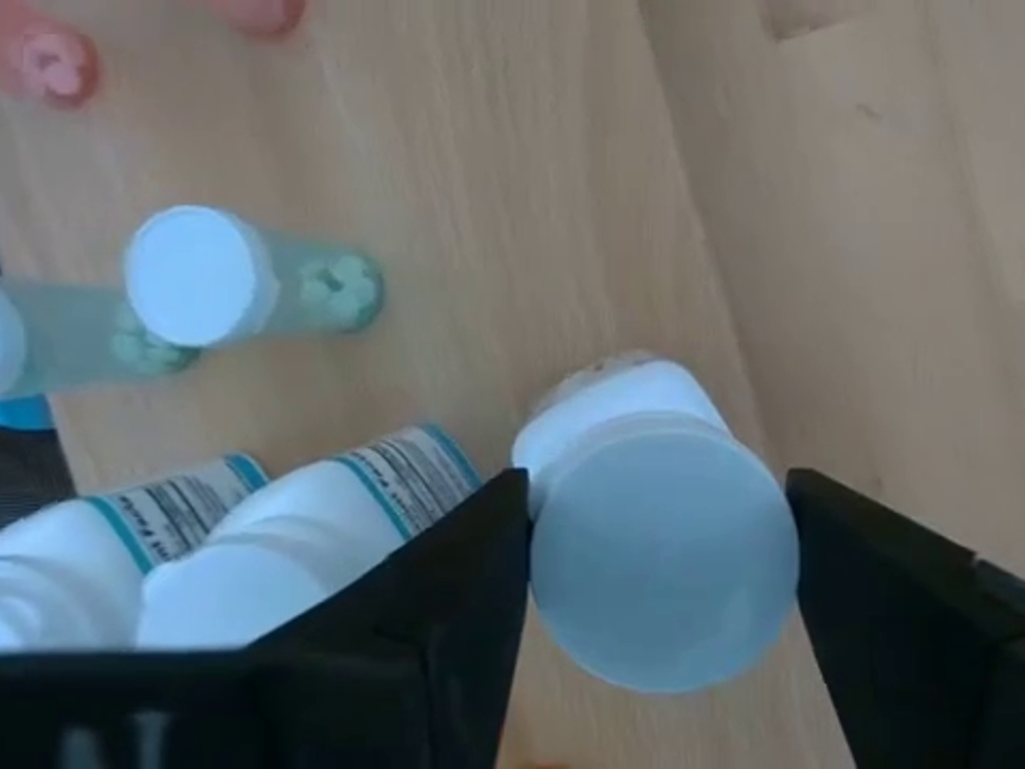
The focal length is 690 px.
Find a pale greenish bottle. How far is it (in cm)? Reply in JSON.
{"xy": [231, 280], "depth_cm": 12.9}
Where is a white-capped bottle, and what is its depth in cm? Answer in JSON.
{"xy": [41, 590], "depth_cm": 12.4}
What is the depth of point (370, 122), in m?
0.18
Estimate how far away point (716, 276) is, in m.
0.18
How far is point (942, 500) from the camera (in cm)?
22.0
